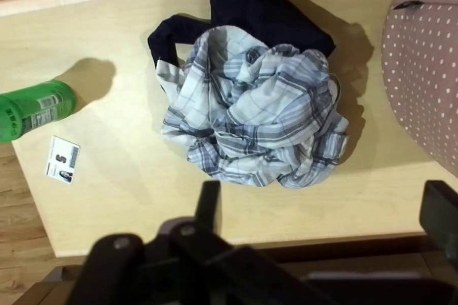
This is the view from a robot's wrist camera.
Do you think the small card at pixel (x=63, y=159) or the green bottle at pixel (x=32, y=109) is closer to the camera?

green bottle

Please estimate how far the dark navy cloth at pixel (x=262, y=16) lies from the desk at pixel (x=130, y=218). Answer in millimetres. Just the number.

457

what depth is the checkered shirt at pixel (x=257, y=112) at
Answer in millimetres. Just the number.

498

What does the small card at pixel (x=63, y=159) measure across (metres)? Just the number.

0.055

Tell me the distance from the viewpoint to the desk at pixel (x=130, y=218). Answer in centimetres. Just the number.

72.6

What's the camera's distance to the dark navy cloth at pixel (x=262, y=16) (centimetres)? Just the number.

50.9

